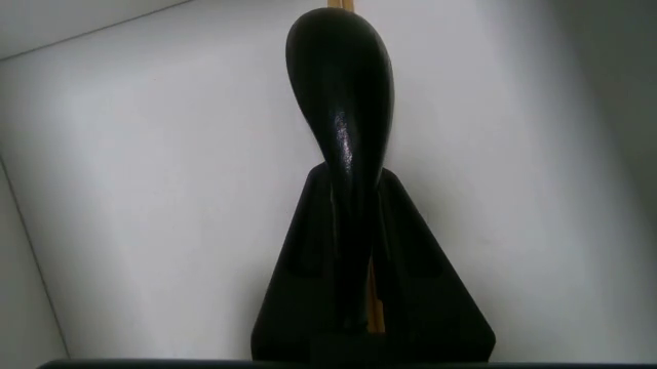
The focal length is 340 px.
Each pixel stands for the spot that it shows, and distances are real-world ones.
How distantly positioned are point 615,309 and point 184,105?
0.680 feet

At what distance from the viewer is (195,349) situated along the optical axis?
13.4 cm

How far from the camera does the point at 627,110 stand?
6.05 inches

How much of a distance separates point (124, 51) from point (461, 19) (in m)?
0.152

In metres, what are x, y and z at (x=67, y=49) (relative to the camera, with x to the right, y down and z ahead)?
(-0.111, -0.057, 0.142)

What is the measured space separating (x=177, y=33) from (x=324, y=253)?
0.123m

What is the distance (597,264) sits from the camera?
14.7 centimetres

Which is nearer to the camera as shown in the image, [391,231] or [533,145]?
[391,231]

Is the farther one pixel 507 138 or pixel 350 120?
pixel 507 138

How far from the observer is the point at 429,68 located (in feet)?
0.502

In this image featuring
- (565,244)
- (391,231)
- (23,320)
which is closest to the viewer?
(391,231)

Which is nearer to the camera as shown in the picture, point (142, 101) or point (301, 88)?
point (301, 88)

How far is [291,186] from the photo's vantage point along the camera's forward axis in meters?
0.142

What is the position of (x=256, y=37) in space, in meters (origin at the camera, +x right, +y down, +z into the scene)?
(-0.031, -0.065, 0.149)

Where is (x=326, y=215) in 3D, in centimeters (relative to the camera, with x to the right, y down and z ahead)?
(0.0, 0.9, 9.6)

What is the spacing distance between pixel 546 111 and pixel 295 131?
116 mm

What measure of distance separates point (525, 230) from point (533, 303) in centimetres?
3.2

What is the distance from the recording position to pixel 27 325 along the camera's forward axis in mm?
119

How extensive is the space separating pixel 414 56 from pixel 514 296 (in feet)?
0.379

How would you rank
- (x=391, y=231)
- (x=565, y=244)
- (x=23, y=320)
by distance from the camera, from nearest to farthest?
(x=391, y=231) → (x=23, y=320) → (x=565, y=244)

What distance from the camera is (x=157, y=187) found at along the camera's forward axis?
0.139 m

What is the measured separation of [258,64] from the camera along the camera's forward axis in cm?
14.8

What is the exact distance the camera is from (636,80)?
155 mm
